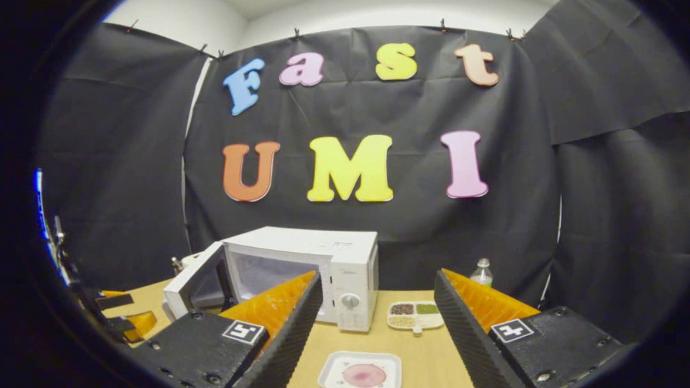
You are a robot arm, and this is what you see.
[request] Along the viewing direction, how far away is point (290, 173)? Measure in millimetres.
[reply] Maybe 1013 millimetres.
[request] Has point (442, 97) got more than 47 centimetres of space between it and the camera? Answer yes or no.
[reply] yes
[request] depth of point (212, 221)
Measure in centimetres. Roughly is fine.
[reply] Somewhere near 109 centimetres.
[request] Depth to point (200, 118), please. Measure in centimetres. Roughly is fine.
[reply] That's 108 centimetres.
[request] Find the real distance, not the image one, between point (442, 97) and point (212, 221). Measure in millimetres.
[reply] Straight line: 1344 millimetres.
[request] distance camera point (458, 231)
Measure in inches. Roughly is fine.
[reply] It's 33 inches away.
